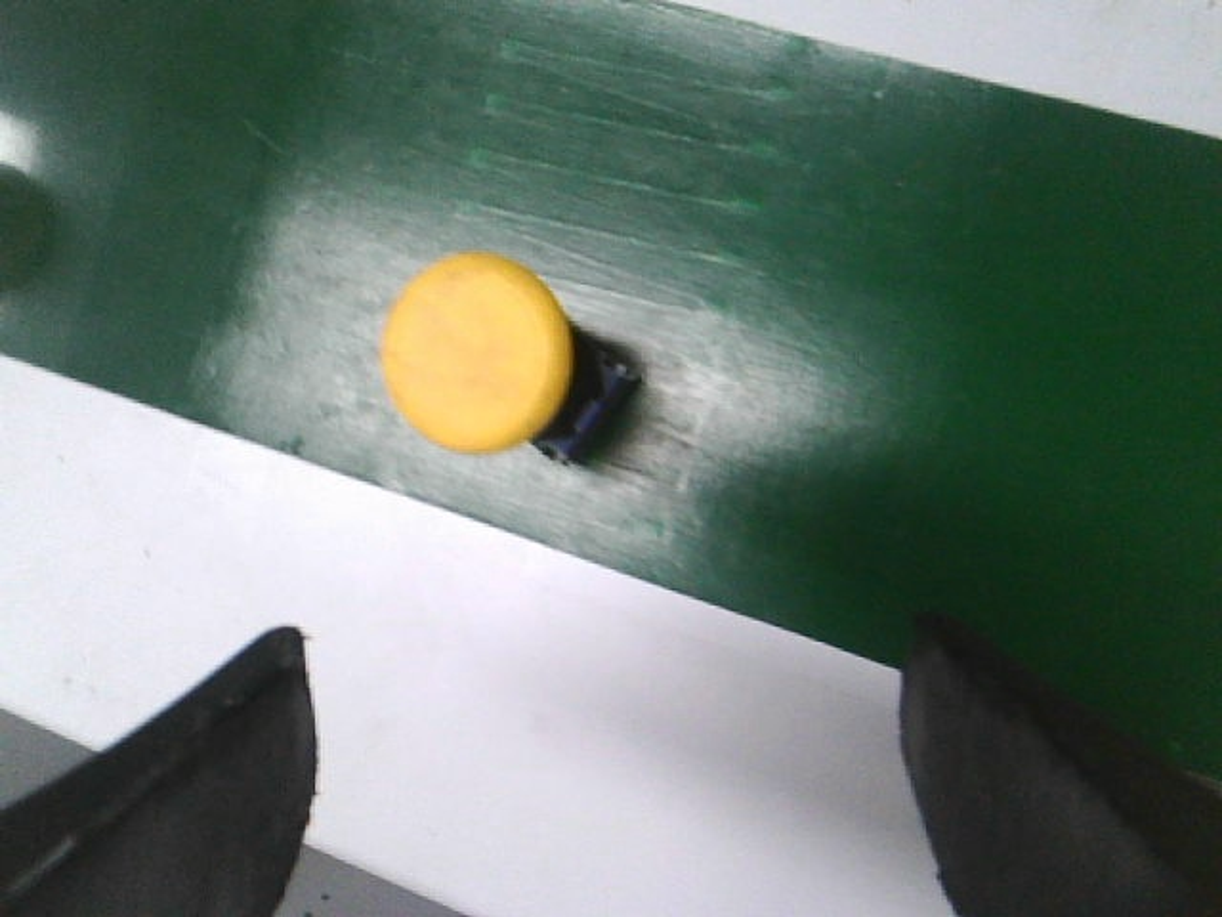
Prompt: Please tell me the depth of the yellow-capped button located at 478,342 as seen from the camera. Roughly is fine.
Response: It's about 0.18m away.

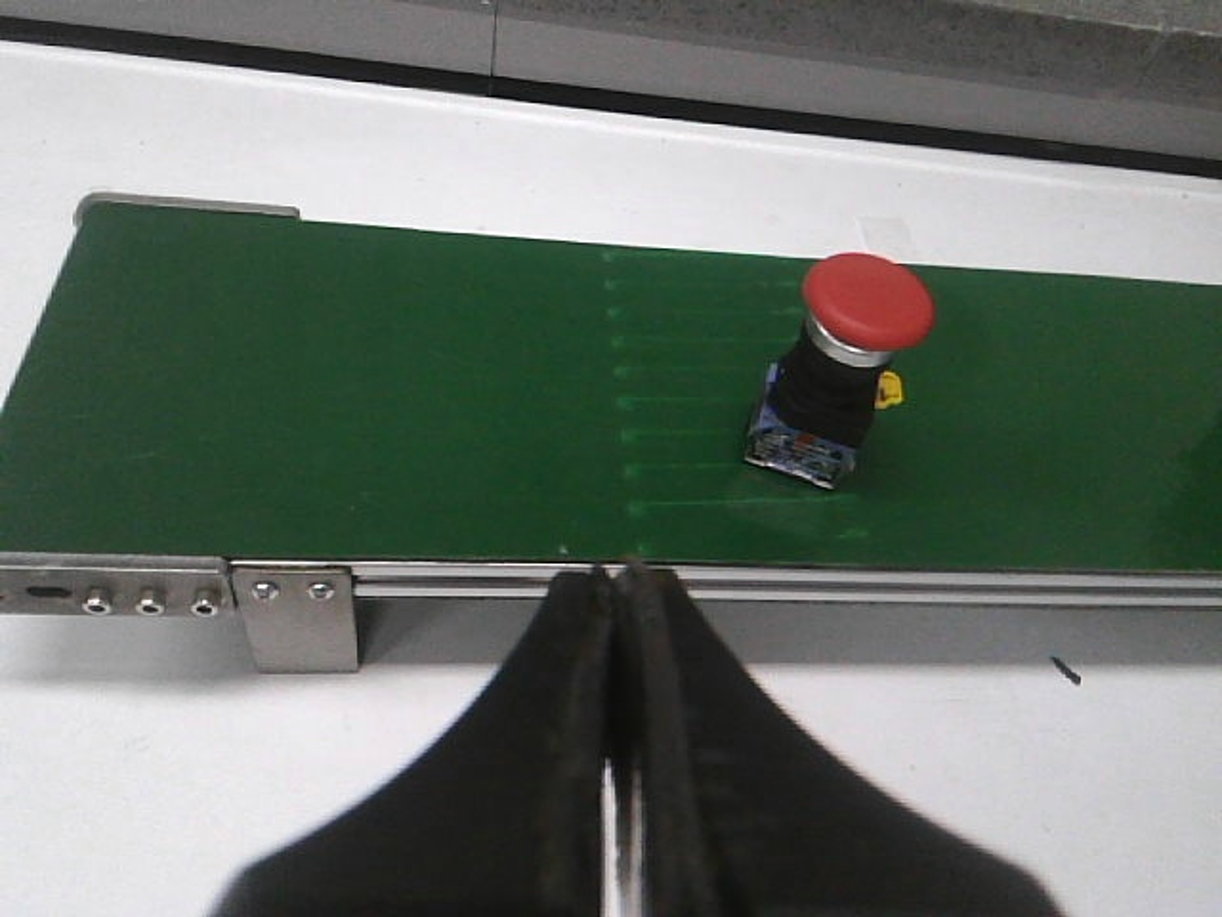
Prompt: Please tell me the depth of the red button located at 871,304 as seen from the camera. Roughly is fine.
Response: It's about 0.28m away.

